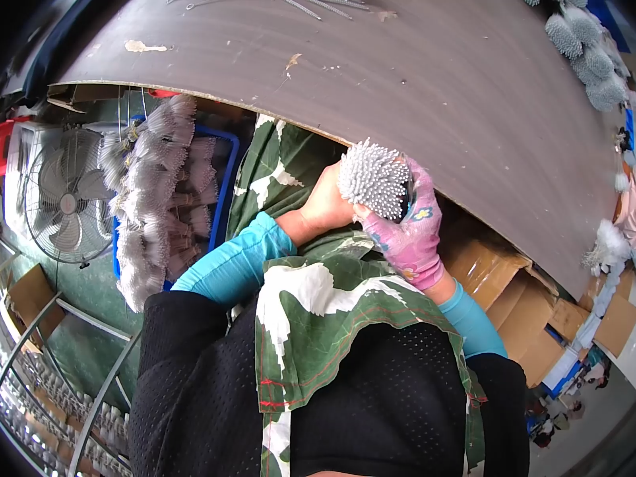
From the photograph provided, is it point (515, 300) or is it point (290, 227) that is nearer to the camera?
point (290, 227)

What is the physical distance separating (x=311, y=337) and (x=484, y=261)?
0.447 metres

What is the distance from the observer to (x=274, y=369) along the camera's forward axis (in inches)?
6.05

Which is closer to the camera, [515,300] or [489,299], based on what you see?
[489,299]

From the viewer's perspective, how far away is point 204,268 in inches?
10.75

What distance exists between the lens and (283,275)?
21.1 cm

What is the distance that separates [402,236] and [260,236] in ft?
0.542

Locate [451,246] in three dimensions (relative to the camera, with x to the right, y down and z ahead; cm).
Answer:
(34.9, 1.8, 57.0)

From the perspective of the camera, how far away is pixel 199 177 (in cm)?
61.3

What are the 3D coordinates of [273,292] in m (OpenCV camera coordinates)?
(-0.037, 0.045, 0.198)

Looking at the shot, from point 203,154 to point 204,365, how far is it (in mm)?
599

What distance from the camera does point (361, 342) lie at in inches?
7.73

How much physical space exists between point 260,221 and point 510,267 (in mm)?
468

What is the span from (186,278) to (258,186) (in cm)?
17.1

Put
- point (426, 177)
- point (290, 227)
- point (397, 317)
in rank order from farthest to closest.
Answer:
point (290, 227), point (426, 177), point (397, 317)

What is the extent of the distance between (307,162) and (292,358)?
28.1cm

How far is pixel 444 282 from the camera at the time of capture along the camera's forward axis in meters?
0.261

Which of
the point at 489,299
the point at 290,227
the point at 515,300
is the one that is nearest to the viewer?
the point at 290,227

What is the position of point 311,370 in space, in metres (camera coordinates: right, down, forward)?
(-0.006, 0.100, 0.165)

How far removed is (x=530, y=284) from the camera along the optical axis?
0.543 metres

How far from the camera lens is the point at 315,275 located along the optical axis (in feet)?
0.700

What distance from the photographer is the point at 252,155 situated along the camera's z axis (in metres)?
0.362

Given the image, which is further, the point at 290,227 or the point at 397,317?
the point at 290,227
